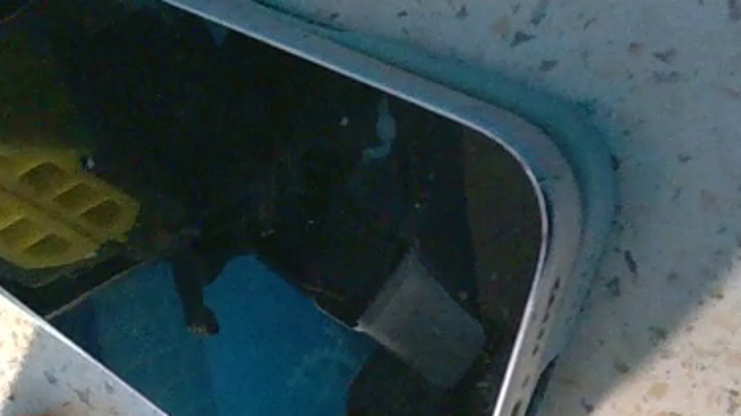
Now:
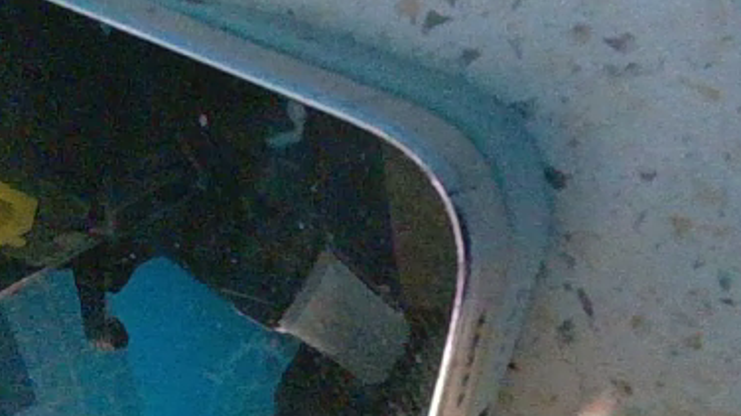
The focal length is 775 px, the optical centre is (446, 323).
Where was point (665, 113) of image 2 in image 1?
[698, 109]
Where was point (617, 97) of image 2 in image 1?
[662, 97]
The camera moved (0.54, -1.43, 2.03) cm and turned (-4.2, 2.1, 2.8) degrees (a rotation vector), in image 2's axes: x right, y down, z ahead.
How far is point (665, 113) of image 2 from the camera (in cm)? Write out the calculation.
Same point in image 1: (698, 109)
Lens distortion: small
Corrected for the turn = (698, 109) rotated by (4.2, -2.1, -2.8) degrees = (660, 38)
Shift in y = 38 - 113 = -75 px
Pixels from centre = 38 - 323 = -285 px
Depth = (focal length * move down - pixels from centre * move ahead) / shift = (775 * (-1.43) - (-285) * 2.03) / (-75) = (-1108.25 - (-578.55)) / (-75) = -529.7 / (-75) = 7.1 cm
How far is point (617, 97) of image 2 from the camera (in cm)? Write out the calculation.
Same point in image 1: (662, 97)
Lens distortion: small
Corrected for the turn = (662, 97) rotated by (4.2, -2.1, -2.8) degrees = (624, 26)
Shift in y = 26 - 97 = -71 px
Pixels from centre = 26 - 323 = -297 px
Depth = (focal length * move down - pixels from centre * move ahead) / shift = (775 * (-1.43) - (-297) * 2.03) / (-71) = (-1108.25 - (-602.91)) / (-71) = -505.34 / (-71) = 7.1 cm
